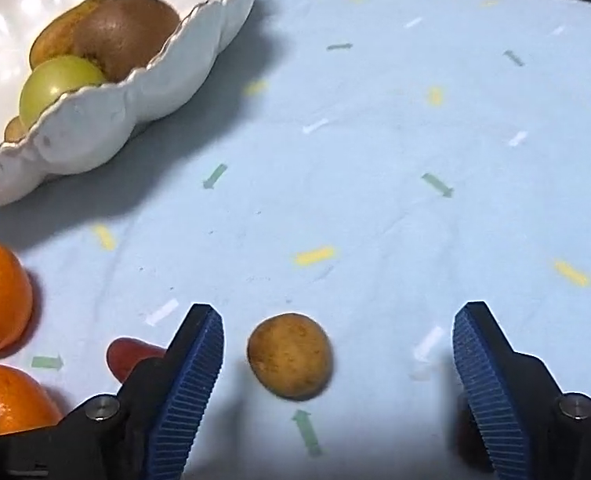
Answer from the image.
**Is the distance from the camera to the point at (158, 106) greater than the distance to the point at (520, 306)? (yes/no)**
Yes

**Report the depth value at the point at (502, 105).**
22.0 centimeters

**From this vantage point, how far off is the point at (262, 207)?**
20.0 centimeters

**How do the point at (58, 434) and the point at (359, 219) compare, which is closer to the camera?**
The point at (58, 434)

**Camera distance of the point at (168, 454)?**
8.1 centimeters

**Work out how far the point at (58, 434) is from the point at (158, 106).**
15.5 centimeters

